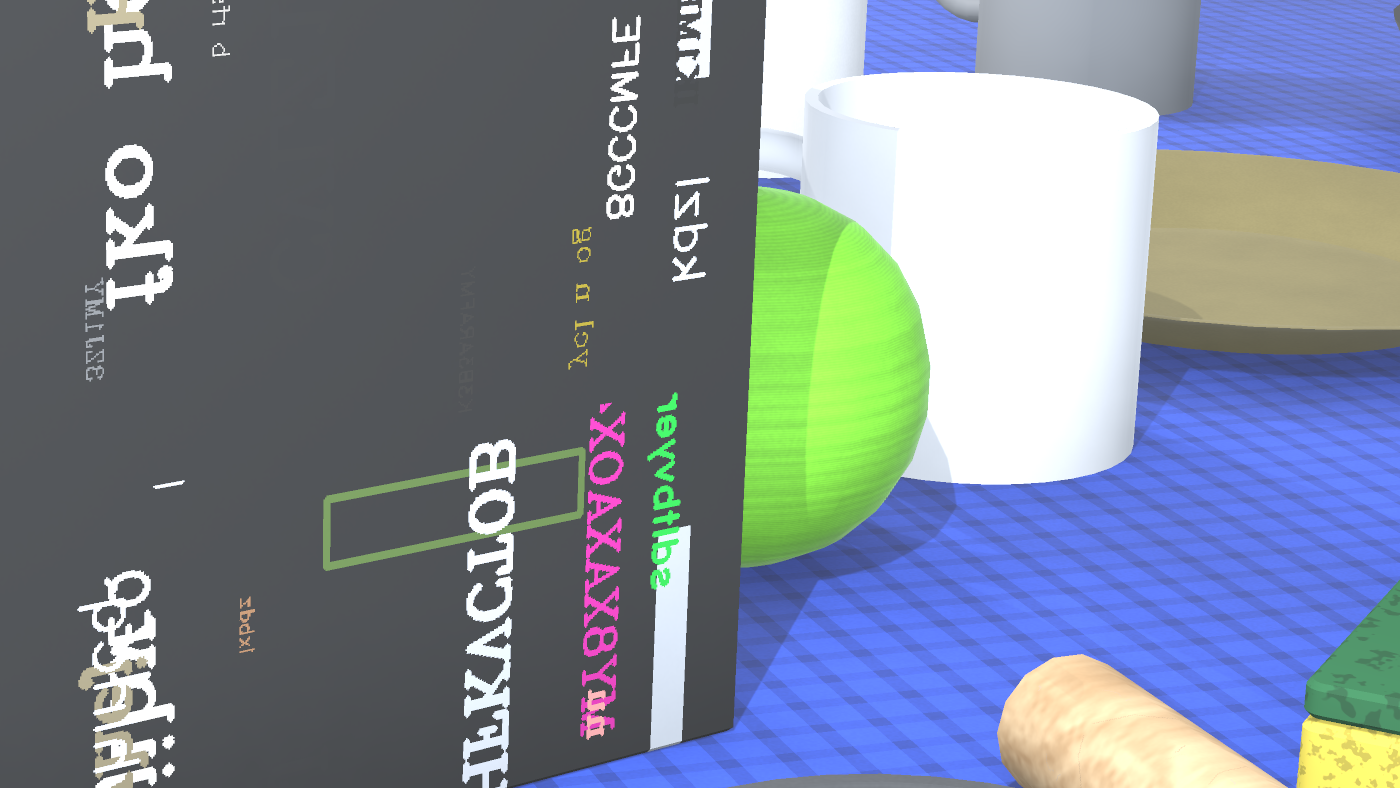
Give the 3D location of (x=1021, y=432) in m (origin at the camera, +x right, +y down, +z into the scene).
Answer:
(0.070, 0.008, 0.729)

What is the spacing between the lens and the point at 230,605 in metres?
0.510

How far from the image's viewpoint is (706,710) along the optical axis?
579 millimetres

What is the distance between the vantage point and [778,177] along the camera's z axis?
1031 mm

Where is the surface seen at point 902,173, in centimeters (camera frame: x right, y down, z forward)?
(4.4, -4.8, 71.7)

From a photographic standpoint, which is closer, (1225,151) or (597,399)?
(597,399)

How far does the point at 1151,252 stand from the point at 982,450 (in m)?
0.223

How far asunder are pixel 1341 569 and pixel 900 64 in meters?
0.572

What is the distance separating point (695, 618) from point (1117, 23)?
60.7cm

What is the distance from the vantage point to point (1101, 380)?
2.417ft

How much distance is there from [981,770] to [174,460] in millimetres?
157

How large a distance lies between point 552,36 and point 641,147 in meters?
0.027

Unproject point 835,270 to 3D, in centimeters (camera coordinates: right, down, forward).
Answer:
(2.6, -2.4, 64.1)

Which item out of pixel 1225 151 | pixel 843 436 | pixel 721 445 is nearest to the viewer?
pixel 721 445

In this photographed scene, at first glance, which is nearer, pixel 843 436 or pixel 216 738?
pixel 216 738

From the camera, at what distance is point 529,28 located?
1.705 feet

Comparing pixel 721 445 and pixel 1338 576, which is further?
pixel 1338 576

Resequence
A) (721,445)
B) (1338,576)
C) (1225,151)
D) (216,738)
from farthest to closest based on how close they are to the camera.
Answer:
(1225,151) > (1338,576) > (721,445) > (216,738)

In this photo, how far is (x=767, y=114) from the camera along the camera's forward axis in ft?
3.359

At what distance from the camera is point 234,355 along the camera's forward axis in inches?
19.66

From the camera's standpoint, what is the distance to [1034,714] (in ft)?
1.787

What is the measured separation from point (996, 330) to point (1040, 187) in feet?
0.107

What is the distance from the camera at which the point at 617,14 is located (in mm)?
530
